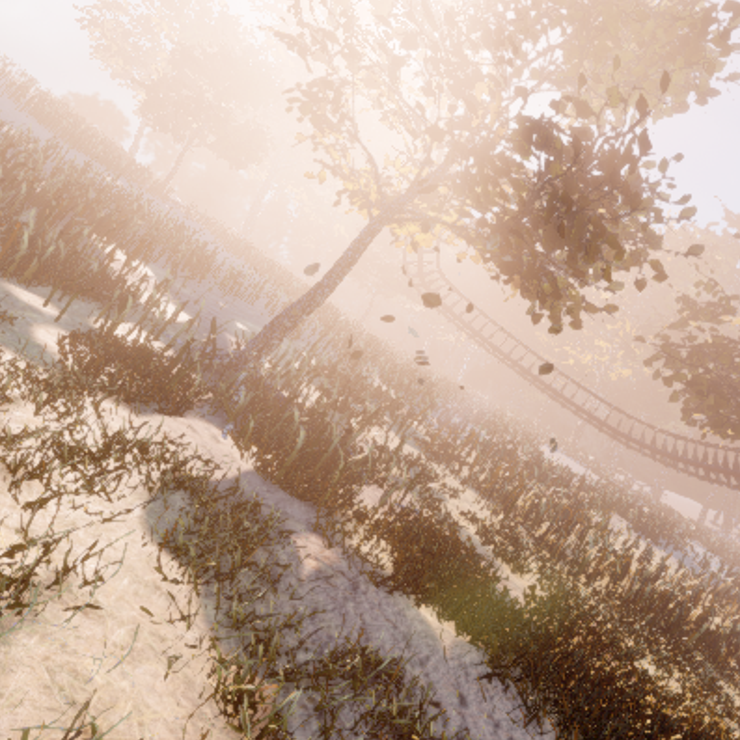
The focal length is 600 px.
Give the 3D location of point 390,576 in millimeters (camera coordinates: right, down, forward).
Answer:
(381, 2894, 9070)

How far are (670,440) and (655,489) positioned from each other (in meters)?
7.99

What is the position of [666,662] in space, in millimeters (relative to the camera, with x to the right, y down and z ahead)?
(6585, 6327, 13235)

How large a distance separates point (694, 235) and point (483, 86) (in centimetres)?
5634

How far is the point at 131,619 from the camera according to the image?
5756mm

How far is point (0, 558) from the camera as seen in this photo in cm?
526

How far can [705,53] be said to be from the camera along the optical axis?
1290cm

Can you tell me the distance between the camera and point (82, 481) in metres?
7.43

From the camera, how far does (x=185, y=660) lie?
5.63 m

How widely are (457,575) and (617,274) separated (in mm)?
51335

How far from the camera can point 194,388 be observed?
11457mm

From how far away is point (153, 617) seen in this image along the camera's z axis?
19.5 ft

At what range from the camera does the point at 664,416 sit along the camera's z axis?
214ft

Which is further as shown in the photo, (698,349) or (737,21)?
(698,349)

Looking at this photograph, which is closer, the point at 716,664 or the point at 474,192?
the point at 474,192

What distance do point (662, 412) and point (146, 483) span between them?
6739cm

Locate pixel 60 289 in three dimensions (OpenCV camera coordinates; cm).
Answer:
(-623, -178, 1313)

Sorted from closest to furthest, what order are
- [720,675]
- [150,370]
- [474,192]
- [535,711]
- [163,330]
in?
1. [535,711]
2. [150,370]
3. [474,192]
4. [163,330]
5. [720,675]

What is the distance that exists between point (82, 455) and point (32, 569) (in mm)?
2871

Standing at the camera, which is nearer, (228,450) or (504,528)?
(228,450)

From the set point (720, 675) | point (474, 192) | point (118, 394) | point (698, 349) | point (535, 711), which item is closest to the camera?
point (535, 711)

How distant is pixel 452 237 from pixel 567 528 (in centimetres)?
1014

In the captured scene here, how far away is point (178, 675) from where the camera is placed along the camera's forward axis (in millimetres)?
5420
